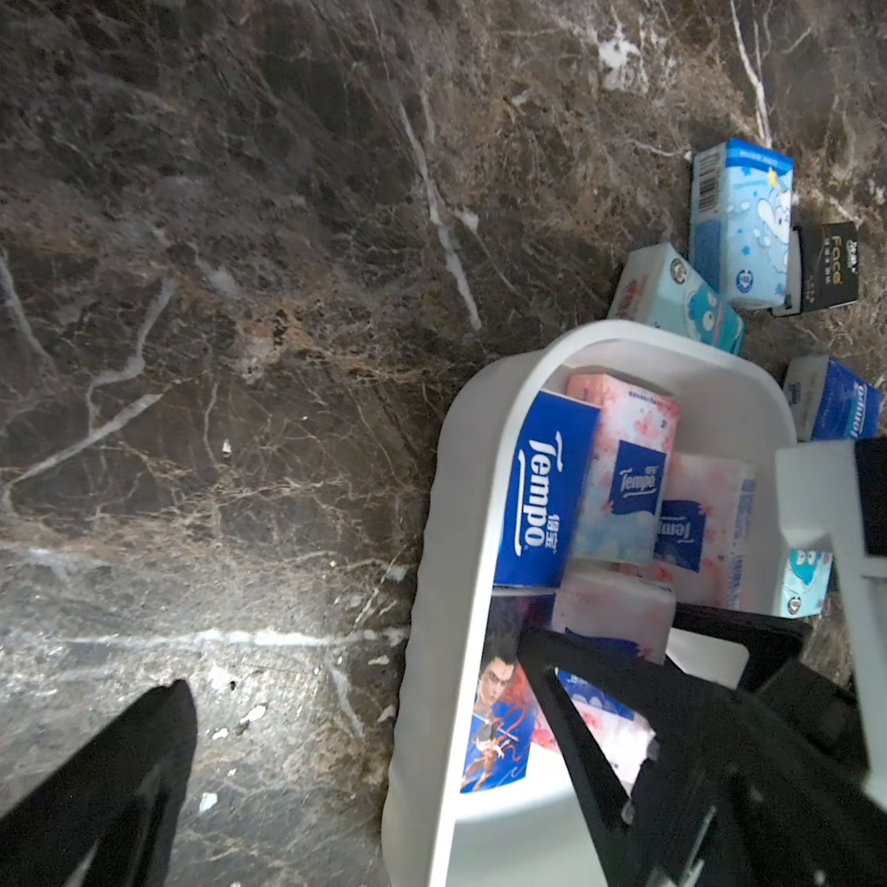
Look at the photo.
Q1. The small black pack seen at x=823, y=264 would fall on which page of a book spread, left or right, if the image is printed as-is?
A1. Right.

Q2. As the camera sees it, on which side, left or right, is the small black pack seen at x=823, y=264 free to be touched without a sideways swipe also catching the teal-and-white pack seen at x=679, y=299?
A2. Right.

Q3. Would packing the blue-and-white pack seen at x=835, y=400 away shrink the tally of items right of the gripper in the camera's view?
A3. Yes.

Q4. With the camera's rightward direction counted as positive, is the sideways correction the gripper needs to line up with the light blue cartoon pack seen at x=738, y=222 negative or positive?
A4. Positive.

